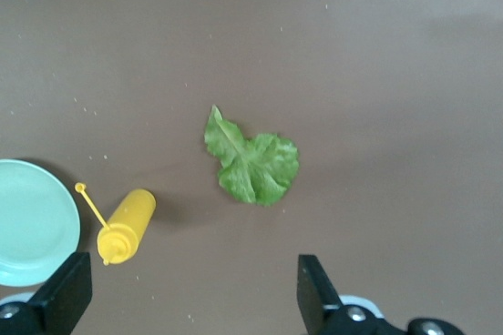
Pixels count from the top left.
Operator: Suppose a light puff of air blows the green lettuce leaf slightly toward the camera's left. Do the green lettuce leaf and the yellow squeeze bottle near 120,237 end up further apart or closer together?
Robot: closer together
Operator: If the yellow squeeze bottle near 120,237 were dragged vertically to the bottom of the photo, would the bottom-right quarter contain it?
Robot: no
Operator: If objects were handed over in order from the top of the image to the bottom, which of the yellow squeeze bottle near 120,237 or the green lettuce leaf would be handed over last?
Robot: the yellow squeeze bottle
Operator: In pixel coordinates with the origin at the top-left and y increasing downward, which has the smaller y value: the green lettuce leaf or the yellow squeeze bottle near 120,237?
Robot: the green lettuce leaf
